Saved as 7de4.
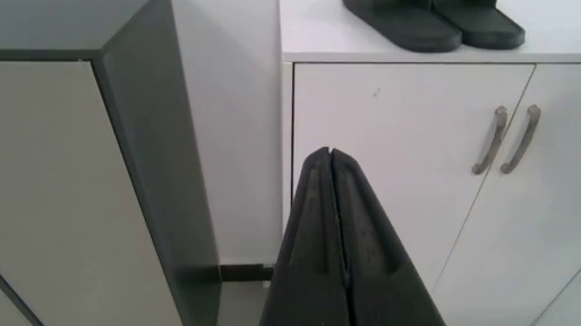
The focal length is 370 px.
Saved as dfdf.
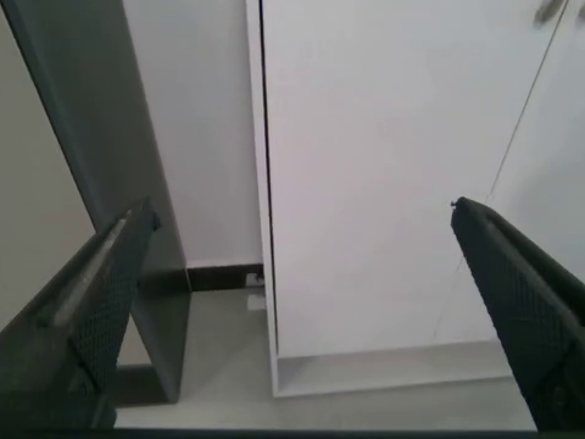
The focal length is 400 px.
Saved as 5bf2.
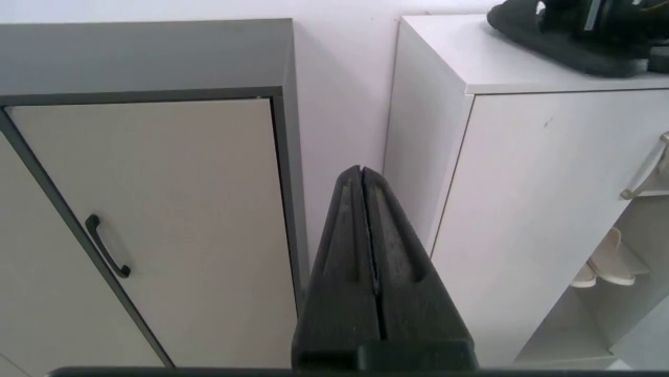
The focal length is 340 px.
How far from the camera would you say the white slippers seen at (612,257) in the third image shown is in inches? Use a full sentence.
The white slippers seen at (612,257) in the third image shown appears at a camera distance of 23 inches.
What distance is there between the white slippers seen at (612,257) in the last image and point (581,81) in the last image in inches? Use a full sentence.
As the crow flies, the white slippers seen at (612,257) in the last image to point (581,81) in the last image is 18 inches.
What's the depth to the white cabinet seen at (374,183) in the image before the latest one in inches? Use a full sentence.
Along the camera's viewing axis, the white cabinet seen at (374,183) in the image before the latest one is 15 inches out.
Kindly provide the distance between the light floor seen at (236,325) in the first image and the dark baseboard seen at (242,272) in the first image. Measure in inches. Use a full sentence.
distance from the light floor seen at (236,325) in the first image to the dark baseboard seen at (242,272) in the first image is roughly 5 inches
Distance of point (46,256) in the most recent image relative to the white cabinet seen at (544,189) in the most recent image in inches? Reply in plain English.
Straight-line distance, the white cabinet seen at (544,189) in the most recent image to point (46,256) in the most recent image: 21 inches.
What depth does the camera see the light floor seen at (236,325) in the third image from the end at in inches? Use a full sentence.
The scene depth at the light floor seen at (236,325) in the third image from the end is 32 inches.
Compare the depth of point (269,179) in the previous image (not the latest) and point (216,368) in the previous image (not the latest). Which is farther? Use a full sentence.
Between point (216,368) in the previous image (not the latest) and point (269,179) in the previous image (not the latest), the one that lies farther from the camera is point (216,368) in the previous image (not the latest).
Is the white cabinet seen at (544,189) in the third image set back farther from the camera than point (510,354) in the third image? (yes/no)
No.
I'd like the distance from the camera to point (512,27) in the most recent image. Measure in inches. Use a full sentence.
The camera sees point (512,27) in the most recent image at a depth of 13 inches.
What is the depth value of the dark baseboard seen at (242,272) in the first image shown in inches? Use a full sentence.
In camera coordinates, the dark baseboard seen at (242,272) in the first image shown has a depth of 35 inches.
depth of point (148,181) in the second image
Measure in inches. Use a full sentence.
The depth of point (148,181) in the second image is 21 inches.
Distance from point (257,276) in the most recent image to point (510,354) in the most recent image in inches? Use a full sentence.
The direct distance between point (510,354) in the most recent image and point (257,276) in the most recent image works out to 20 inches.
